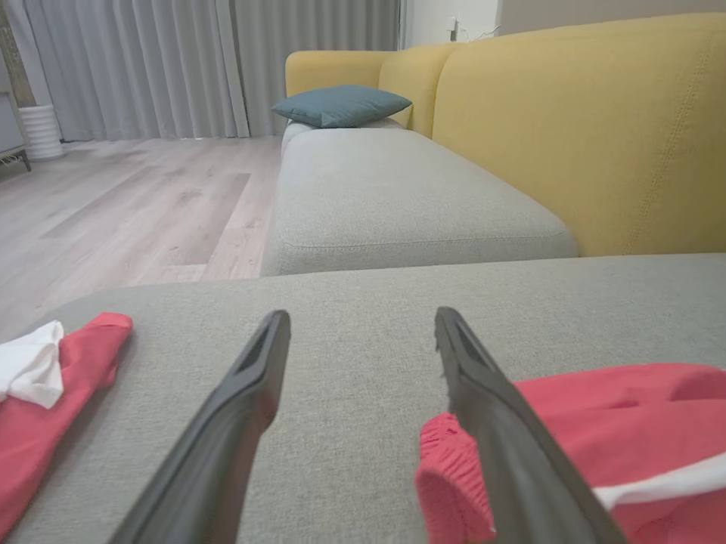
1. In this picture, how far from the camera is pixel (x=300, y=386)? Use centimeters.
26.6
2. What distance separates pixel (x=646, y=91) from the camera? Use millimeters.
569
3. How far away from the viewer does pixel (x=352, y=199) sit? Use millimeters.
702
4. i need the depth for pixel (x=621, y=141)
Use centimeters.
61.4
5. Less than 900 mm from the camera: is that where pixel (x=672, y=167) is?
Yes
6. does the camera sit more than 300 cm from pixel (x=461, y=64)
No
